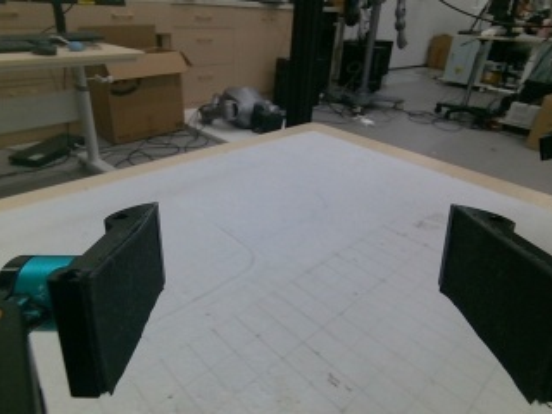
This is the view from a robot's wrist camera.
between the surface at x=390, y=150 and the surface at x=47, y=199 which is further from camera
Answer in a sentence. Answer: The more distant is the surface at x=390, y=150.
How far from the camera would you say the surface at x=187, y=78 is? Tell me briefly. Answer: Roughly 2.88 m from the viewpoint.
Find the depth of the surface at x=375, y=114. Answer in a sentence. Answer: It's about 3.34 m away.
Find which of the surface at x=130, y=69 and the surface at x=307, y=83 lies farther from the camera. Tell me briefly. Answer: The surface at x=130, y=69, by depth.
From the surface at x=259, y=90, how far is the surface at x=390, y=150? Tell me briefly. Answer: 3.00 m
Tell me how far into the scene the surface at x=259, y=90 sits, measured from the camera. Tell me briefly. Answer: Roughly 3.42 m.
